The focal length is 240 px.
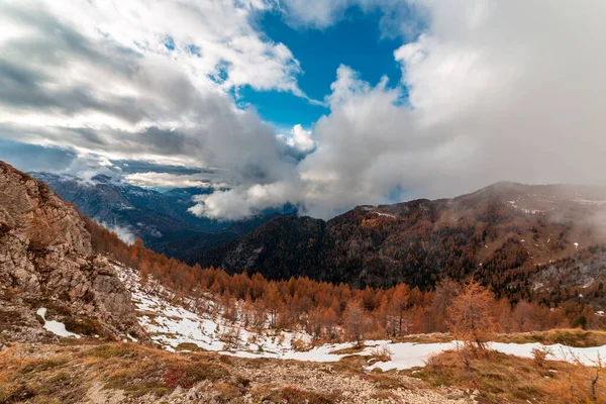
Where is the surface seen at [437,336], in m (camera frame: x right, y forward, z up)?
(27.13, 47.97, -27.13)

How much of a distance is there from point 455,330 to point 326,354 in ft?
117

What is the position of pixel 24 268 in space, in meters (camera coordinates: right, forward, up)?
(-33.44, 28.66, -7.95)

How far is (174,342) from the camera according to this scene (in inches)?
2026

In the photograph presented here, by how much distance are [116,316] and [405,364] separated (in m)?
42.3

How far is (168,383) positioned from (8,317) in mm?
19570

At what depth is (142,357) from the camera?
64.5 ft

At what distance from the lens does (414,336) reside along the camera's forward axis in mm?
51625

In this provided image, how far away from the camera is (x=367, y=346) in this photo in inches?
2063

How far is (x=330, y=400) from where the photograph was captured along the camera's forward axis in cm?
1569

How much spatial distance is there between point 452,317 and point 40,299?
50.8 meters

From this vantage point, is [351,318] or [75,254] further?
[351,318]

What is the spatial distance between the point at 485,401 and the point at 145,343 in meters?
40.2

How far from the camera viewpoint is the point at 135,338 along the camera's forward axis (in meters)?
35.3

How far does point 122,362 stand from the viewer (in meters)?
18.1

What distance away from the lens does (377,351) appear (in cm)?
4244

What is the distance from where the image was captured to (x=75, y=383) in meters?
15.2

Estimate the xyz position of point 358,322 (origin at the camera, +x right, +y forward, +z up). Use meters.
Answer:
(14.77, 64.00, -32.40)

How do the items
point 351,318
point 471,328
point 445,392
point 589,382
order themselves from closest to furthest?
point 589,382
point 445,392
point 471,328
point 351,318

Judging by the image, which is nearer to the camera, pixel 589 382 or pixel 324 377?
pixel 589 382

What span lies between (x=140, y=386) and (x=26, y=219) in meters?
36.8

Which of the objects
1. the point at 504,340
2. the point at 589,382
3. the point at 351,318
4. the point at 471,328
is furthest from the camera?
the point at 351,318

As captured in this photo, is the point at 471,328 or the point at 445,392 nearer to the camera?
the point at 445,392
